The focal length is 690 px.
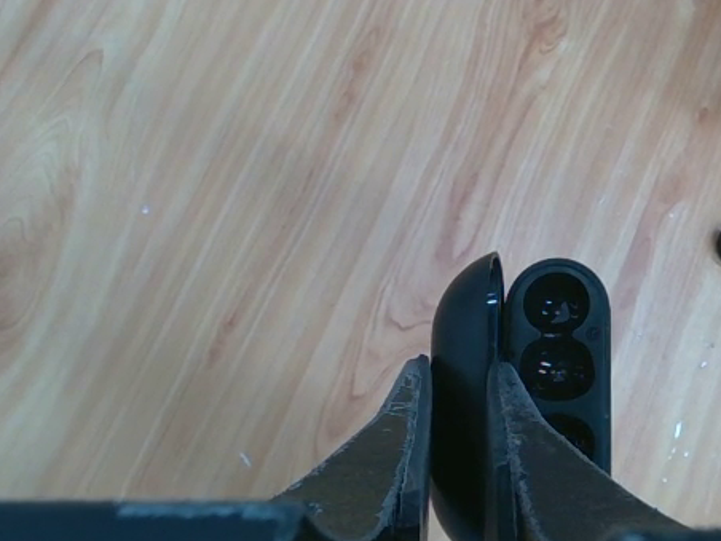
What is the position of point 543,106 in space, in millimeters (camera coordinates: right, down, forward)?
(98, -88, 363)

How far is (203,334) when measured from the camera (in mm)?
338

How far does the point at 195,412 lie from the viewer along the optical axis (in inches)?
13.09

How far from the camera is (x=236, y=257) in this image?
34.4cm

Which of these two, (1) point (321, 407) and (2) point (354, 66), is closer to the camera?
(1) point (321, 407)

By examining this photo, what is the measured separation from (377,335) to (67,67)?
0.637 feet

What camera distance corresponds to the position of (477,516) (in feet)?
0.426

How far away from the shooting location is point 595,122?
364 millimetres

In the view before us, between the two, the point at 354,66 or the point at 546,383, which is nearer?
the point at 546,383

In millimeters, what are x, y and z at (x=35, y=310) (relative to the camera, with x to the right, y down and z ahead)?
(-145, 19, 336)

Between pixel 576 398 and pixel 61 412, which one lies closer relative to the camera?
pixel 576 398

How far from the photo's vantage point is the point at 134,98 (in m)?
0.353

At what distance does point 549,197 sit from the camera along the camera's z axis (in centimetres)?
35.6

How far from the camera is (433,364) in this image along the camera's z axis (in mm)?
140

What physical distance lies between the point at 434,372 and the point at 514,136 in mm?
247

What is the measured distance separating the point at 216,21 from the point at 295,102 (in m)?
0.056

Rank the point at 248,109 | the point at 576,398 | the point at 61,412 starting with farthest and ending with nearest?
the point at 248,109 → the point at 61,412 → the point at 576,398

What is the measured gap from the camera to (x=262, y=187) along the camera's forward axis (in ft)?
1.147

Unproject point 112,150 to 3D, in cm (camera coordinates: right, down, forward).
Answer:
(-11.5, -5.6, 34.9)

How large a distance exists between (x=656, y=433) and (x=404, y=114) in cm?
21.2

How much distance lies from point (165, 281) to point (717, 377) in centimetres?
28.6

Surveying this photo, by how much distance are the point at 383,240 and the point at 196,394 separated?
115 millimetres

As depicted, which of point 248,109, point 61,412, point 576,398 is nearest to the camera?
point 576,398
